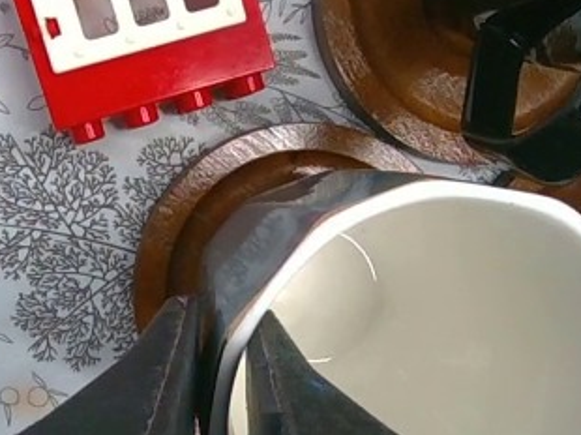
Input: Which is nearer to us in this shot, the cup located at (x=452, y=340) or point (x=17, y=411)?
Output: cup located at (x=452, y=340)
Input: Let me know the depth of point (x=458, y=387). Answer in metres. Leave out the unit.
Output: 0.181
Input: What's the distance from my viewpoint to point (x=332, y=390)? Answer in metres. Leave out the unit.
Output: 0.098
Input: Need depth of point (x=237, y=276) from the camera. Answer in metres. Leave out the unit.
Output: 0.141
Input: How far into the scene is point (x=68, y=0), counting from the camera? Answer in metres. Leave out the unit.
Output: 0.190
